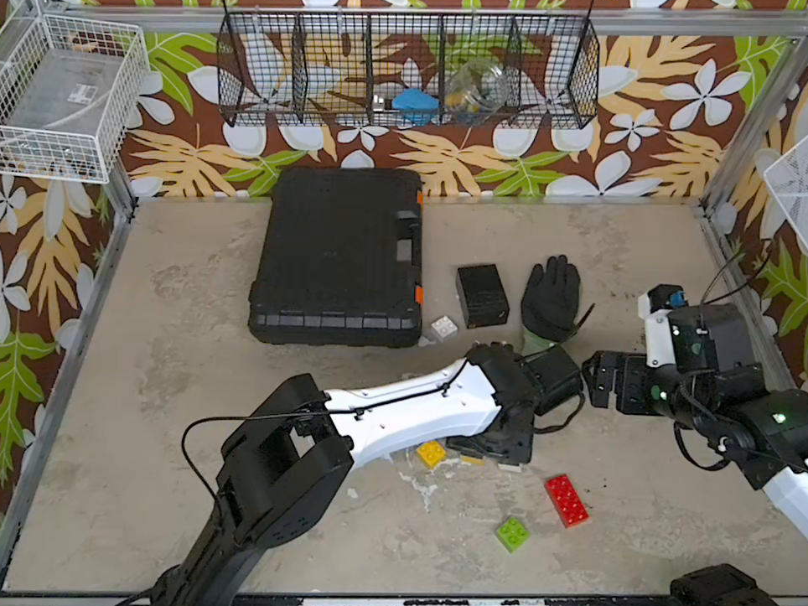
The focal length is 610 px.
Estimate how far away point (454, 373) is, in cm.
59.2
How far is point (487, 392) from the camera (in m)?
0.598
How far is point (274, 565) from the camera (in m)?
0.812
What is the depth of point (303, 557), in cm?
81.9
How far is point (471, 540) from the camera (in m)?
0.834
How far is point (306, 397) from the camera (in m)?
0.513
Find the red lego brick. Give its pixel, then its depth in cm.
(570, 506), 84.5 cm
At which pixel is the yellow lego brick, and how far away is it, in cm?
(432, 453), 88.8 cm
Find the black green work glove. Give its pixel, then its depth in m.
(550, 295), 1.071 m
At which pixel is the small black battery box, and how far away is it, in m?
(486, 303), 1.018 m
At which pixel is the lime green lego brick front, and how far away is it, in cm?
(512, 536), 81.9 cm
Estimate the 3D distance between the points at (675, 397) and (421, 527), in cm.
40.0
